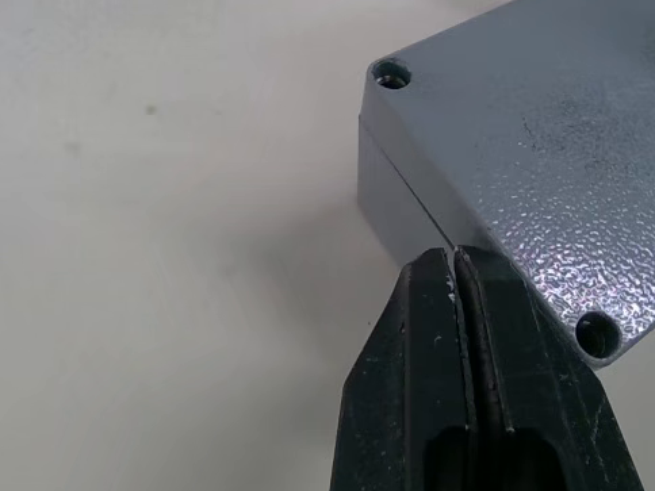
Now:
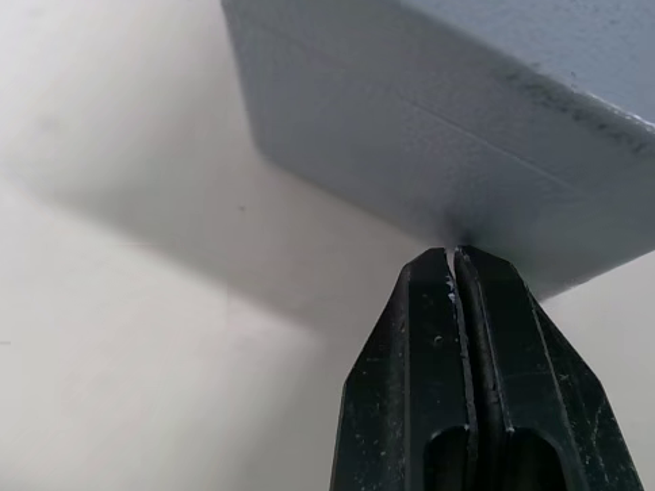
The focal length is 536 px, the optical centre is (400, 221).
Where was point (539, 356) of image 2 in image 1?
on the gripper
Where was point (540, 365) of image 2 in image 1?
on the gripper
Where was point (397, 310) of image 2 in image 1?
on the gripper
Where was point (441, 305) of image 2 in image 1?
on the gripper
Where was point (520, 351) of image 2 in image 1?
on the gripper
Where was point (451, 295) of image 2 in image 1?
on the gripper
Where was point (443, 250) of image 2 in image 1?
on the gripper
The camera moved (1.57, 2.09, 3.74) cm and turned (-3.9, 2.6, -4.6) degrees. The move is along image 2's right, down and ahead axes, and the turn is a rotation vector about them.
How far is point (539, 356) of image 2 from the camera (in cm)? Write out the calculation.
Same point in image 1: it moves with the camera, so can't triangulate
Estimated depth ≈ 6.5 cm
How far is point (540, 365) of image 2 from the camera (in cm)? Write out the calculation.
Same point in image 1: it moves with the camera, so can't triangulate
Estimated depth ≈ 6.4 cm
